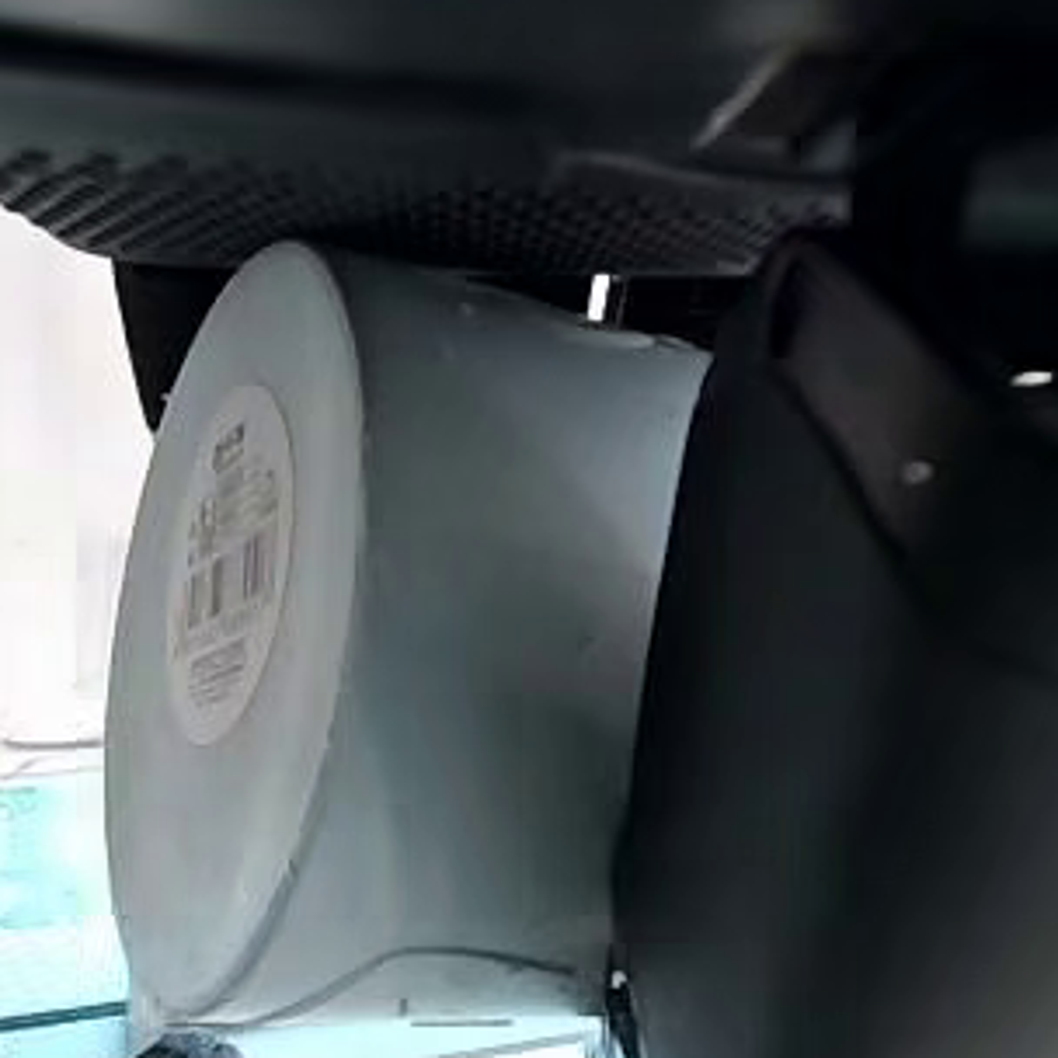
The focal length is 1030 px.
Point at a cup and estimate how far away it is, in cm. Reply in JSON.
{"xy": [374, 635], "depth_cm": 6.9}
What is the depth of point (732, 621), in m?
0.061
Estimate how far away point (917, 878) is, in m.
0.050
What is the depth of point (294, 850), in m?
0.069
